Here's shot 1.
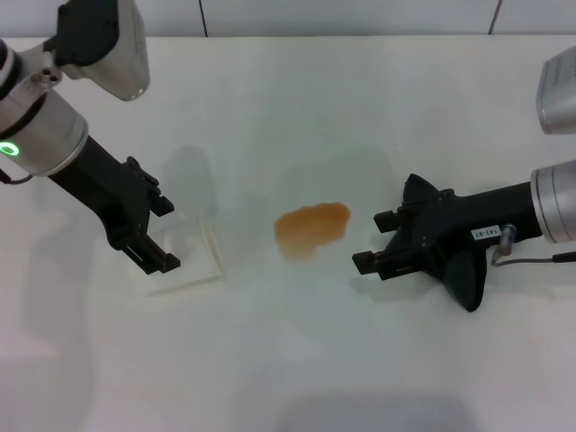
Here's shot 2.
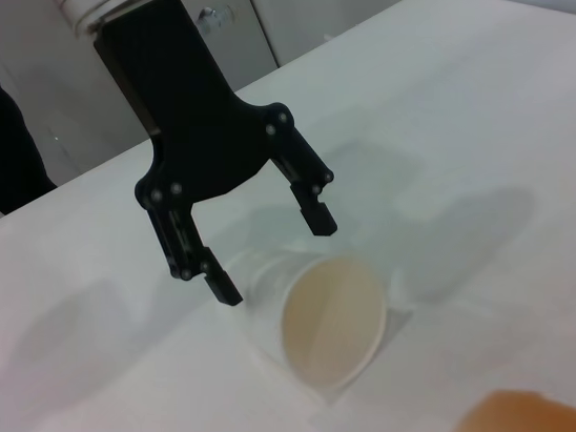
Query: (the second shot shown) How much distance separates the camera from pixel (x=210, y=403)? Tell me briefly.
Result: The distance from the camera to pixel (x=210, y=403) is 37.3 centimetres.
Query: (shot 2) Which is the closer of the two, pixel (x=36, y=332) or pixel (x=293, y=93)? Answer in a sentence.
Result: When pixel (x=36, y=332) and pixel (x=293, y=93) are compared by distance to the camera, the closer is pixel (x=36, y=332).
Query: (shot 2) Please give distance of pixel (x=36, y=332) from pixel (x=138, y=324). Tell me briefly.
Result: As the crow flies, pixel (x=36, y=332) to pixel (x=138, y=324) is 9.3 centimetres.
